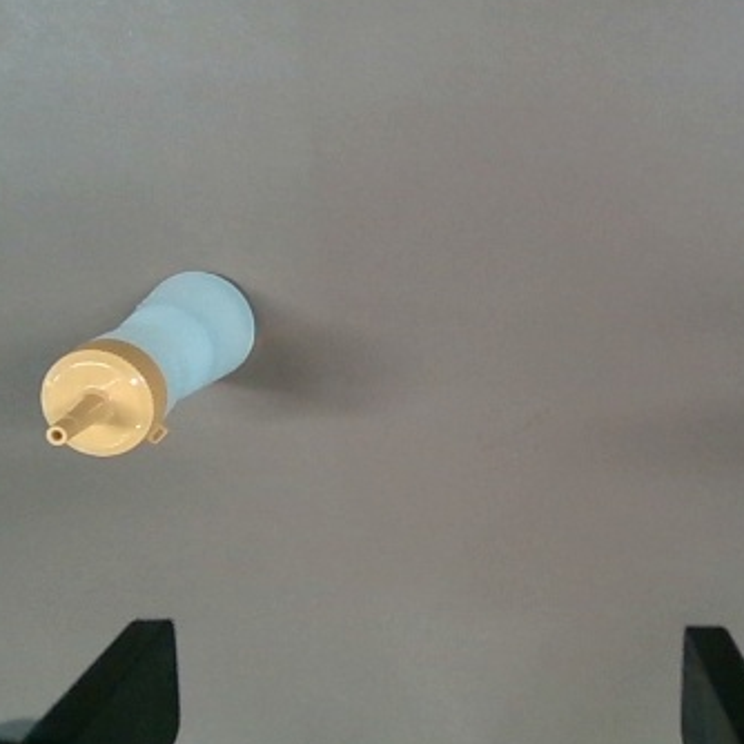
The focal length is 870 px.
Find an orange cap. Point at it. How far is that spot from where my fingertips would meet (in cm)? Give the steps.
Where the fingertips would meet: at (436, 644), depth ≈ 16.4 cm
Orange cap: at (103, 395), depth ≈ 39.8 cm
Forward = object depth - fingertip depth = 39.8 - 16.4 = 23.4 cm
Right of the fingertips ≈ -17.0 cm
Down from the fingertips ≈ -3.0 cm
Straight-line distance = √(forward² + right² + down²) = √(23.4² + (-17.0)² + (-3.0)²) = 29.1 cm
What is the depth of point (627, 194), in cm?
53.6
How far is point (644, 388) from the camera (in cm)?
56.7
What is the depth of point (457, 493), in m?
0.583
